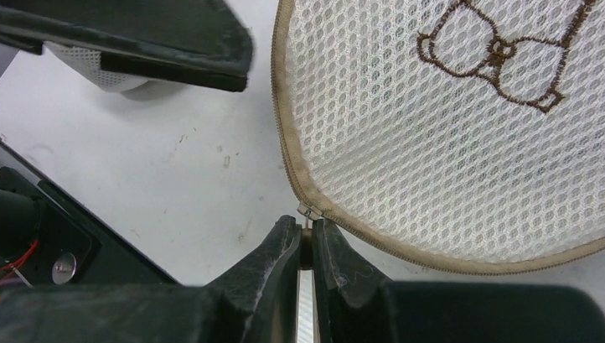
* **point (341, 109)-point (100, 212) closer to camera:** point (341, 109)
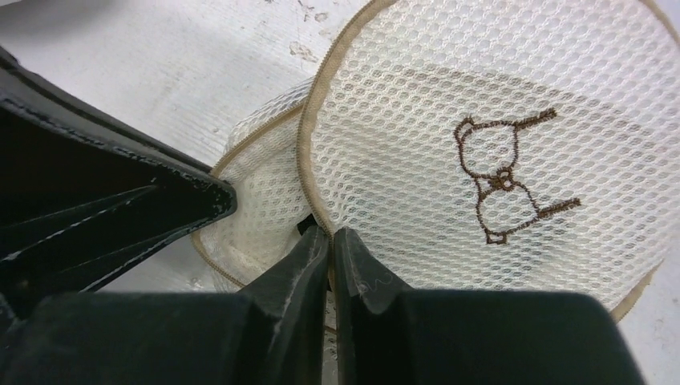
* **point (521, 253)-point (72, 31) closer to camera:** point (521, 253)
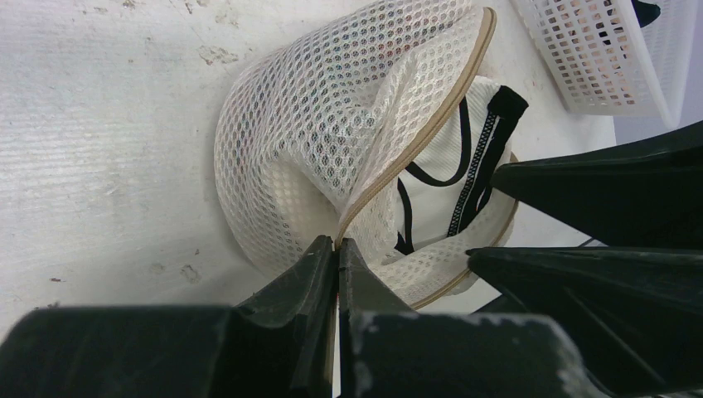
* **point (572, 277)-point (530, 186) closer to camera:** point (572, 277)
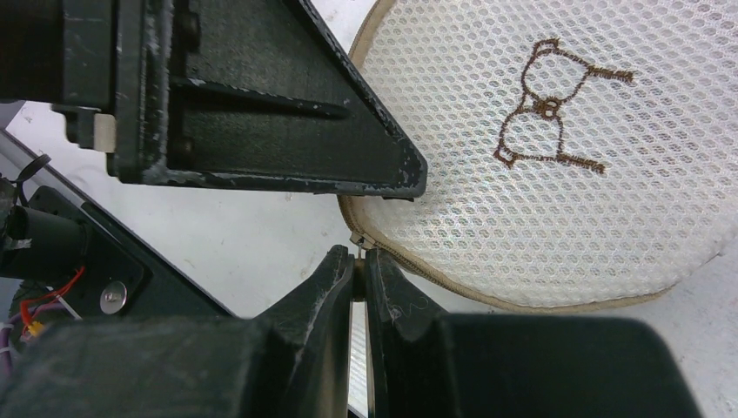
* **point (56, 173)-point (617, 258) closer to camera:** point (617, 258)
